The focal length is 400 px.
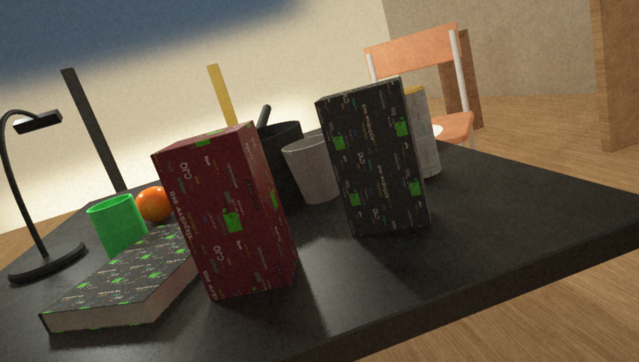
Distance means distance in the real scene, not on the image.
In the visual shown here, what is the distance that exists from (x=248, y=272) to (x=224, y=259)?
2.7 cm

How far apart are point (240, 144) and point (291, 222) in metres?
0.24

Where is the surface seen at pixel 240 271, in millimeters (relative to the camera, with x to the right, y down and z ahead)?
(-82, 94, 412)

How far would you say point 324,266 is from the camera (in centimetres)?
43.0

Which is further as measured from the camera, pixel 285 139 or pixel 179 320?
pixel 285 139

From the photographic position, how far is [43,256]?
0.71m

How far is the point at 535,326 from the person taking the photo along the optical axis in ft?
3.67

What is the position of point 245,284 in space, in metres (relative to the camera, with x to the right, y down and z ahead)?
(-0.078, 0.108, 0.416)

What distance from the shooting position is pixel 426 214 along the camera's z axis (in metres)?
0.45

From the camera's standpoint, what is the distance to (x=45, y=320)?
0.46 m

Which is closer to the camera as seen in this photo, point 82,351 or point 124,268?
point 82,351

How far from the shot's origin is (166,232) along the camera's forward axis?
2.004 ft

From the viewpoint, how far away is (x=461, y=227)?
1.397 feet

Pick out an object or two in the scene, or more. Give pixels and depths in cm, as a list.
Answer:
- book (127, 286): 45.8 cm
- box (228, 210): 39.2 cm
- mug (117, 223): 63.3 cm

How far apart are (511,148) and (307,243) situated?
2403 millimetres

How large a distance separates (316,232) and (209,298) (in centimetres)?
15.7

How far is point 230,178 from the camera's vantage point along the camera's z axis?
1.249 ft
